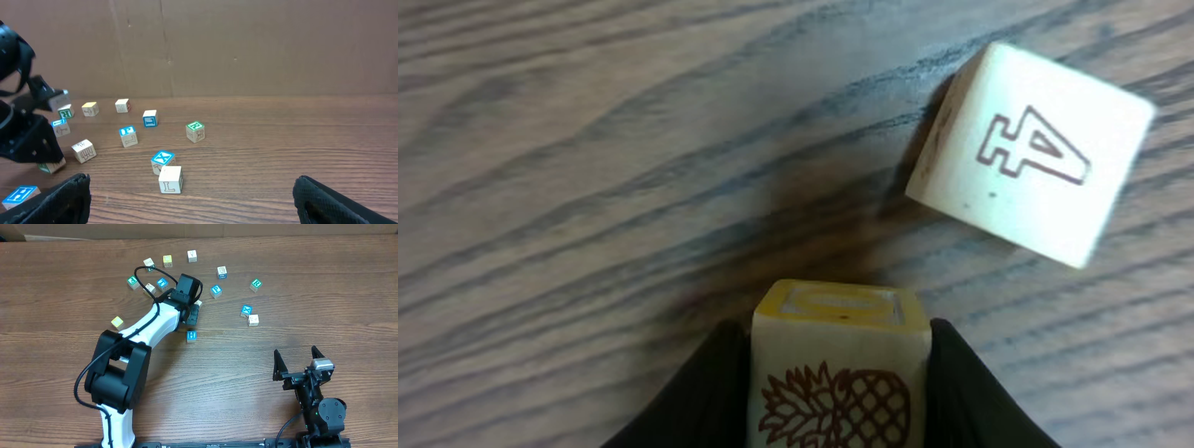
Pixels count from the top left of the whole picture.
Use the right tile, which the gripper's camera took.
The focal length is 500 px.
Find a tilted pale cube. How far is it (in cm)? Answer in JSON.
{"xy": [1030, 155], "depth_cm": 8.2}
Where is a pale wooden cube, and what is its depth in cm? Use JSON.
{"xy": [836, 395], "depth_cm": 7.9}
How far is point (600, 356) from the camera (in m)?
0.119
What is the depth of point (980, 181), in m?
0.083
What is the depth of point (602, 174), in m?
0.119
